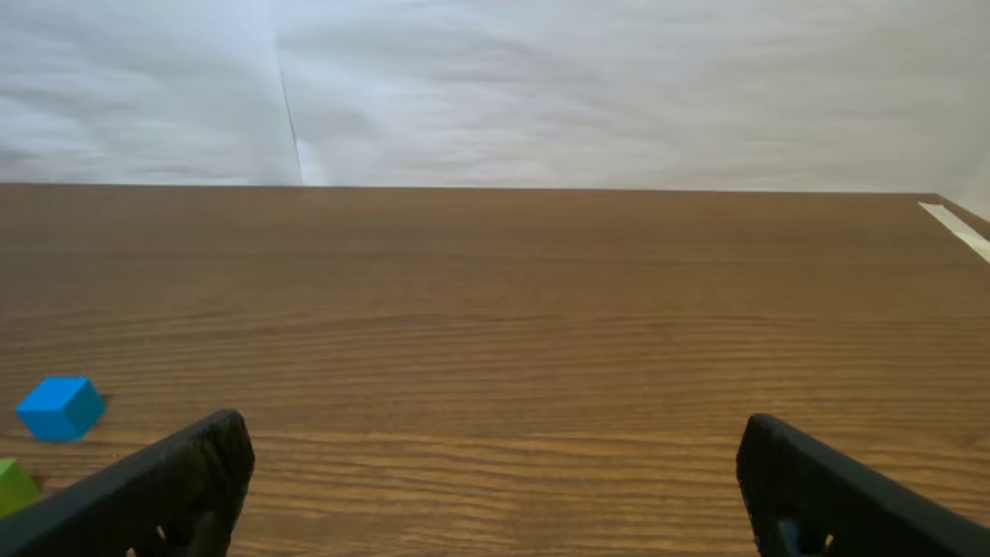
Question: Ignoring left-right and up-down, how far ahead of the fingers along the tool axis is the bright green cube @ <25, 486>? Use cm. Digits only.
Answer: 10.5

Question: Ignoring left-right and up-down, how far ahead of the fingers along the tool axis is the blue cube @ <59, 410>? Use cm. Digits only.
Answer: 14.5

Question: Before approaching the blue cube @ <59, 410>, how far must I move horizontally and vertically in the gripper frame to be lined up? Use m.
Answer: 0.255 to the left, 0.130 down

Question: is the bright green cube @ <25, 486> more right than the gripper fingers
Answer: Nope.

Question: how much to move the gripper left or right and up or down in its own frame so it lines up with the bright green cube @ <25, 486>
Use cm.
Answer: 24.8 to the left, 14.6 down

